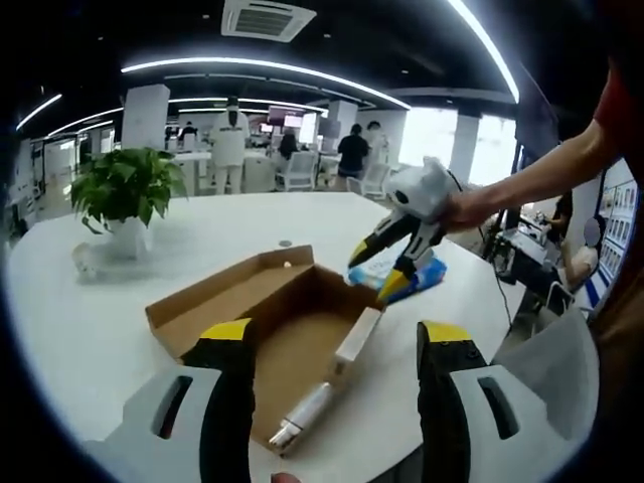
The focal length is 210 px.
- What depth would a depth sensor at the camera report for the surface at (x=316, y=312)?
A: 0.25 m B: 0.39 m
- B
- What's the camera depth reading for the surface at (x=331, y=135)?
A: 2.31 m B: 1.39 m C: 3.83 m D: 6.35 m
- C
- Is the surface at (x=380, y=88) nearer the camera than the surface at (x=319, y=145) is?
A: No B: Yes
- A
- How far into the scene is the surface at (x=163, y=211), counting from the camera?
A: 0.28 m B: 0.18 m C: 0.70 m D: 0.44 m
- D
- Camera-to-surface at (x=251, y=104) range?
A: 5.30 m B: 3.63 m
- A
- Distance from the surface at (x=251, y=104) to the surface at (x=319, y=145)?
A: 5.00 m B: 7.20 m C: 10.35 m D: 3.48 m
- D
